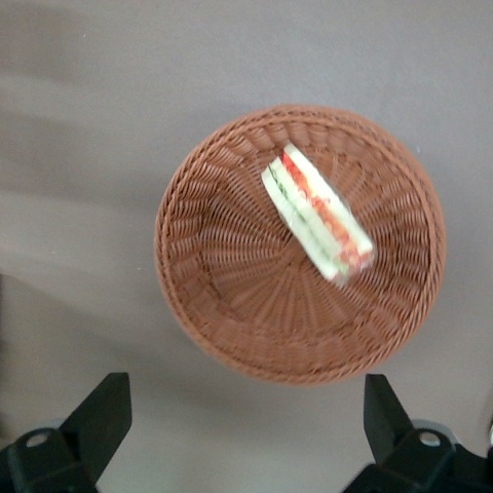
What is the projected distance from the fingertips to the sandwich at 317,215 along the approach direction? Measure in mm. 194 mm
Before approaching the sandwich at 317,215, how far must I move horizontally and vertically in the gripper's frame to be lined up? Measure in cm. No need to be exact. right 5 cm, up 5 cm
